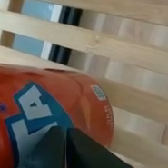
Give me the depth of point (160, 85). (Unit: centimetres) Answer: 18.3
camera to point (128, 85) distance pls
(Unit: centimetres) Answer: 18.8
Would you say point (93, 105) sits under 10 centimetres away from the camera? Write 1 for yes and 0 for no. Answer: 0
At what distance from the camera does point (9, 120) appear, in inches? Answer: 3.9
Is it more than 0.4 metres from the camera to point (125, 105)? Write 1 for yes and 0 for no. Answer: 0
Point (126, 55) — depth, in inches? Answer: 7.2
